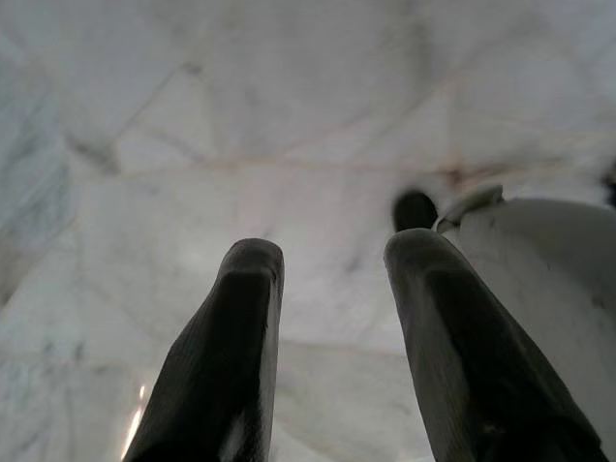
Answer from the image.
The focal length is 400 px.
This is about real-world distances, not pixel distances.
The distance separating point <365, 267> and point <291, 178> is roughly 18.8 cm.
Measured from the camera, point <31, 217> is 77.6 cm away.
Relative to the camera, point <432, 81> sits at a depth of 57.5 cm.
